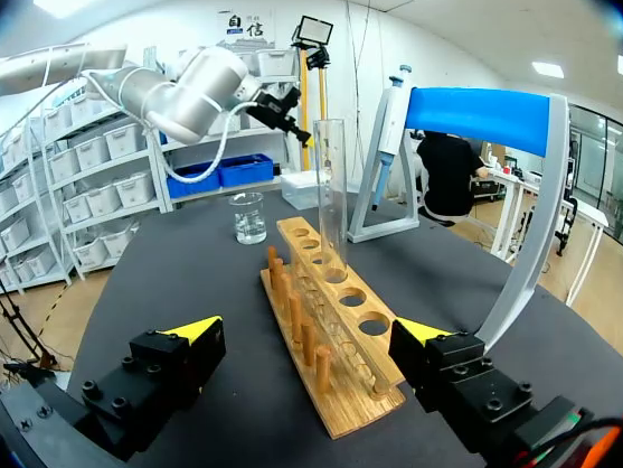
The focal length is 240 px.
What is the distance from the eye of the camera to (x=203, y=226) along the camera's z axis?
51.5 cm

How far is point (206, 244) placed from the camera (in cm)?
43.6

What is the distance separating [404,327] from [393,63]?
326.5cm

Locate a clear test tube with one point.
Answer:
(332, 190)

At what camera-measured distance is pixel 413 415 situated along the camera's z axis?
0.464ft

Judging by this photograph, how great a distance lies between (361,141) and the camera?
8.430ft

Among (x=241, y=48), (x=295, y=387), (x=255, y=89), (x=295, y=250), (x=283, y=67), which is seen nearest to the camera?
(x=295, y=387)

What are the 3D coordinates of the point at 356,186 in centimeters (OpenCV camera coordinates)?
(12.6, -13.4, 64.9)

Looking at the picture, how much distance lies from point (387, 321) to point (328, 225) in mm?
79

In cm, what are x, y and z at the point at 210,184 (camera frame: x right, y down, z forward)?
(-76.0, -37.9, 164.6)

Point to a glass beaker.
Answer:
(249, 216)

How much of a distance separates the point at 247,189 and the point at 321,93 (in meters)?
1.07

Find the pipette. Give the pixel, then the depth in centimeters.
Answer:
(388, 123), 29.1 centimeters

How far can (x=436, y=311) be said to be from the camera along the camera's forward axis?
25.1 cm

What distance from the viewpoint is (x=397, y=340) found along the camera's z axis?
94mm

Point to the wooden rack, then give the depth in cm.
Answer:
(338, 347), 20.6 cm

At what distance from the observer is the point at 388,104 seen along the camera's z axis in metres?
0.29

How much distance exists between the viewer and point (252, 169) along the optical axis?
1697 millimetres

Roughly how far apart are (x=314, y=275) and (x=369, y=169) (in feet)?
0.80

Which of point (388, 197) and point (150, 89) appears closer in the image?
point (150, 89)
